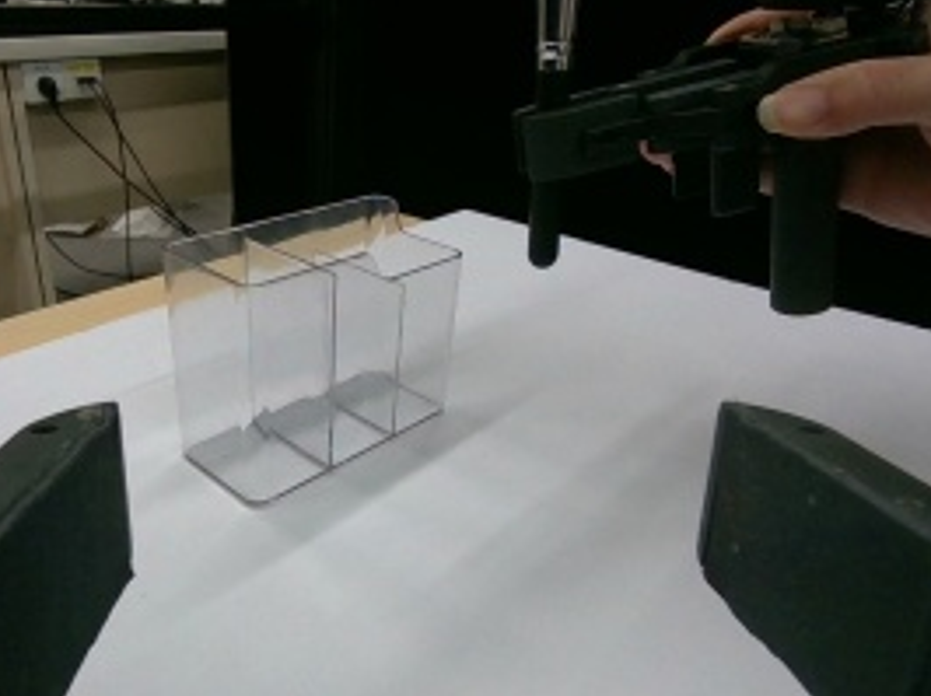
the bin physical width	0.132 metres
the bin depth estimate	0.308 metres
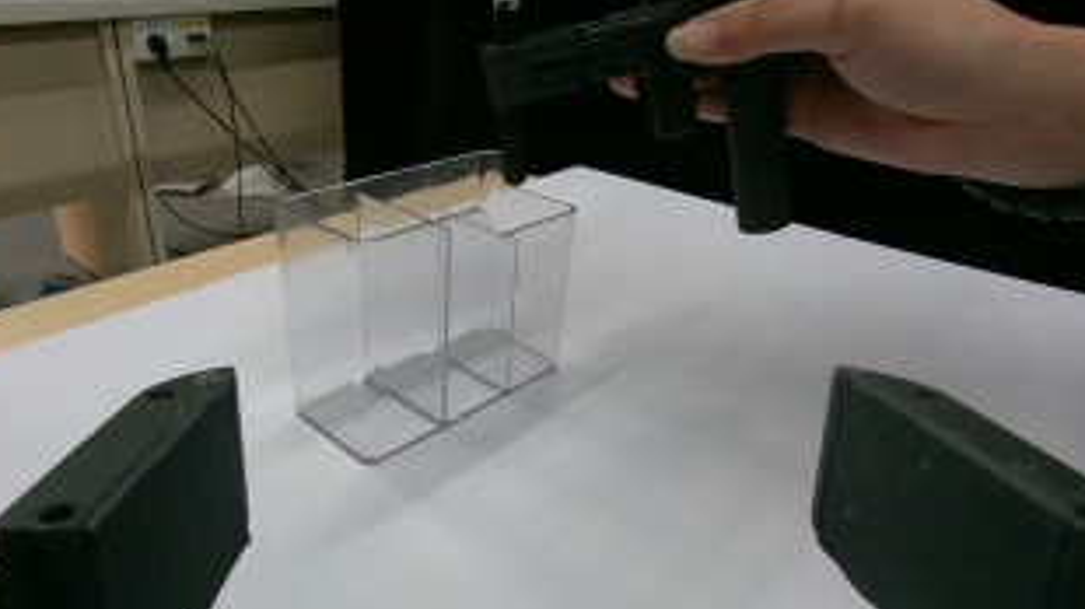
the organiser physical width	0.134 metres
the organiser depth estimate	0.305 metres
